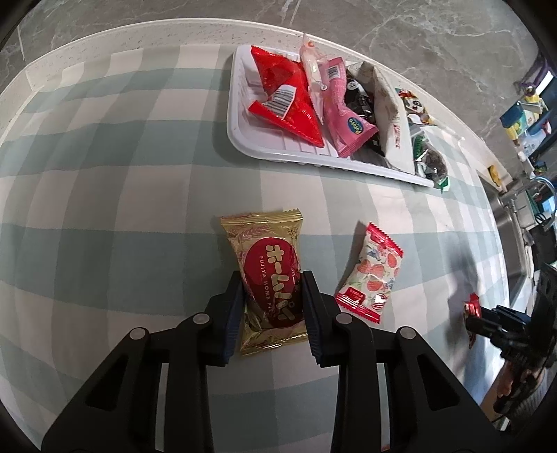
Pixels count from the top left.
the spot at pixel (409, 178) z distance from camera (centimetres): 18.0
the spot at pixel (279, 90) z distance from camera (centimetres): 15.1
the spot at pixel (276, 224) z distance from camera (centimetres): 12.8
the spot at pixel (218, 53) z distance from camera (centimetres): 21.2
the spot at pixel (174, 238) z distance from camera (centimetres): 13.1
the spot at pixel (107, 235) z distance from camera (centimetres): 11.7
